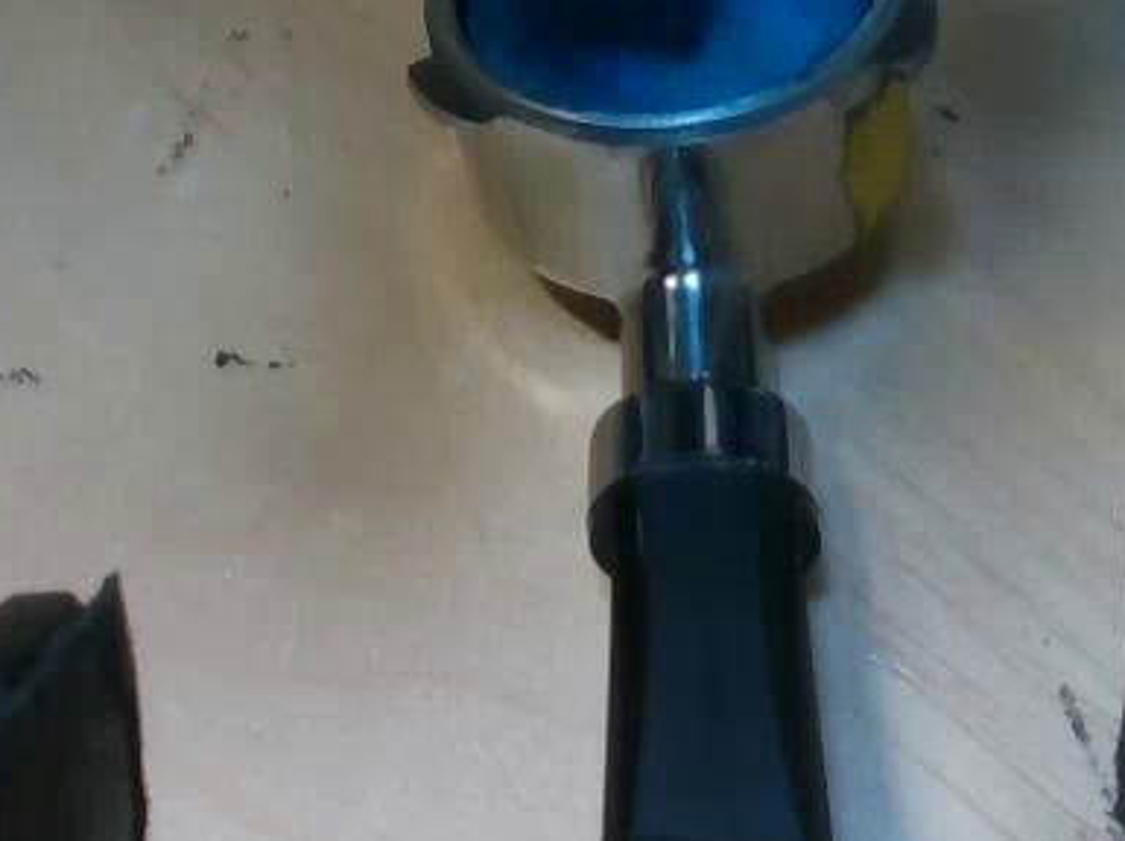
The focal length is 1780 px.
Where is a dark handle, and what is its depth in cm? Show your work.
Position in the image: (720, 833)
Endpoints: (613, 707), (815, 706)
Span in the image = sqrt((815 - 613)**2 + (707 - 706)**2) = 202 px
True span ~ 2.0 cm
Distance from the camera = focal length * true span / span in the image = 1780 * 2.0 / 202 = 17.6 cm
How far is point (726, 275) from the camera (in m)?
0.21
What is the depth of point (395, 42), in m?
0.26
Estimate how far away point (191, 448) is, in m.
0.23
